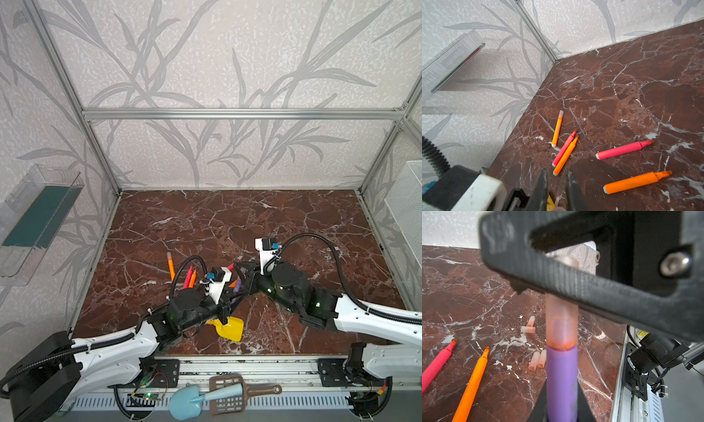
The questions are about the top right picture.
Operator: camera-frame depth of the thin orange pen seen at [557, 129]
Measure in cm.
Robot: It's about 41.7 centimetres away.
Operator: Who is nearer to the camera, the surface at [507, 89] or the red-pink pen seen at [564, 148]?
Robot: The red-pink pen seen at [564, 148] is closest.
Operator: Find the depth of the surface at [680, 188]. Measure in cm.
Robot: It's about 21.2 centimetres away.
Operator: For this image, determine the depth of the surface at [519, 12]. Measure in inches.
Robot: Looks like 24.8 inches.
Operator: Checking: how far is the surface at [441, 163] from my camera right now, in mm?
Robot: Depth: 98 millimetres.
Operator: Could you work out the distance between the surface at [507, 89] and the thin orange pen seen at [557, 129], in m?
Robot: About 0.383 metres apart.
